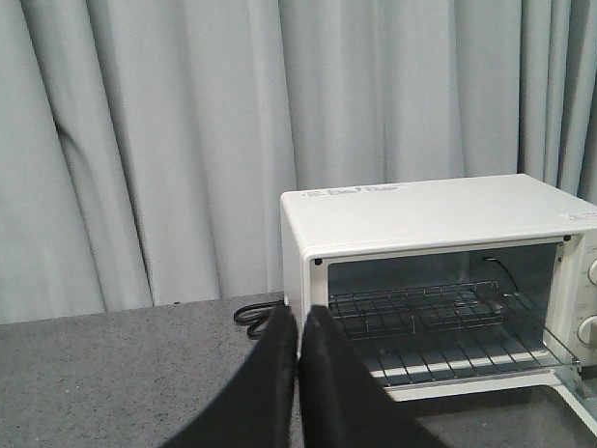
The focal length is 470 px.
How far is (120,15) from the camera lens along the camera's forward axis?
61.0 cm

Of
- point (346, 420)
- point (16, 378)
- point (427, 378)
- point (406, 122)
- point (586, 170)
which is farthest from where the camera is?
point (586, 170)

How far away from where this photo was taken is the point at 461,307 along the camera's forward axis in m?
0.654

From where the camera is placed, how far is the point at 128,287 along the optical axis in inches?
29.60

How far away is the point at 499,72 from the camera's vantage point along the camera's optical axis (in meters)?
0.750

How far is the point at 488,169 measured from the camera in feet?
2.676

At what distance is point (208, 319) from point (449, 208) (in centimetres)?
39.2

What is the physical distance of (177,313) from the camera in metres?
0.750

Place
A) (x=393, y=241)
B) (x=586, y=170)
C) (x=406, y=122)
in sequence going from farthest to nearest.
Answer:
(x=586, y=170), (x=406, y=122), (x=393, y=241)

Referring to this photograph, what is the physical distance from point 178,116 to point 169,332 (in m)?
0.312

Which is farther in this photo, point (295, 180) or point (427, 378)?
point (295, 180)

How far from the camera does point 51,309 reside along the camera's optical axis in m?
0.749

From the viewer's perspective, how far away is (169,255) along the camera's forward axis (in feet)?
2.441

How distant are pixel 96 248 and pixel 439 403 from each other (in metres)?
0.528

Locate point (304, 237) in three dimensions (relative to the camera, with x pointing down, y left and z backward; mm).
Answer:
(14, -7, -495)

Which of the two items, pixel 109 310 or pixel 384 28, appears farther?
pixel 109 310

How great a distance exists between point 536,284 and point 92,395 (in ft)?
1.802

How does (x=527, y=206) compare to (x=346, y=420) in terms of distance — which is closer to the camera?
(x=346, y=420)

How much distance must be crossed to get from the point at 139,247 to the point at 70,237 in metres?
0.098

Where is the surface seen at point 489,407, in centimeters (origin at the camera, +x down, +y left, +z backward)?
(20.3, -21.1, -54.0)

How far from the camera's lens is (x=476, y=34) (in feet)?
2.391

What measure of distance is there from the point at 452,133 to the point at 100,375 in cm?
60.3

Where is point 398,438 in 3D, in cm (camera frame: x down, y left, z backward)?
(2.8, -1.3, -6.5)
